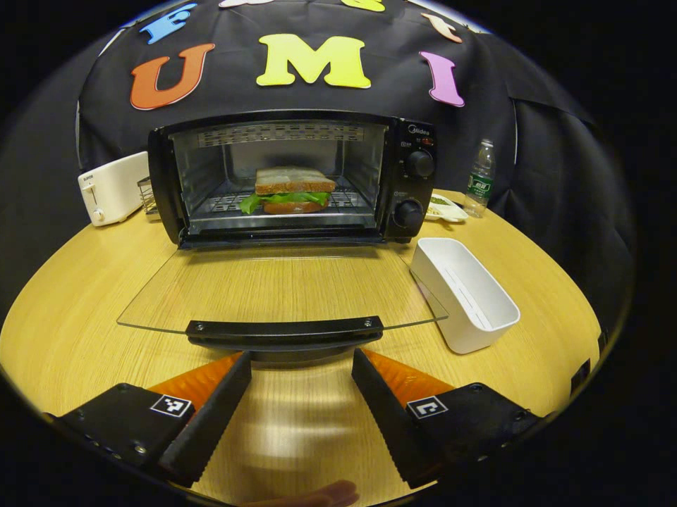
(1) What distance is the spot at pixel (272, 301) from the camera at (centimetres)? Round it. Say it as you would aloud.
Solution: twenty-one centimetres
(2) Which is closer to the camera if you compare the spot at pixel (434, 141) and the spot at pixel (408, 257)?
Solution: the spot at pixel (434, 141)
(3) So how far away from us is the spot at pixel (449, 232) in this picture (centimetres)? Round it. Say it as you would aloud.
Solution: thirty-seven centimetres
